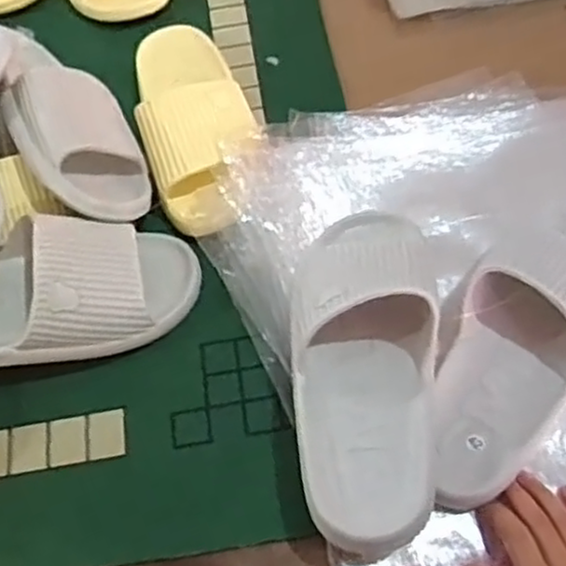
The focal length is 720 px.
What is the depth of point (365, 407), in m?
0.482
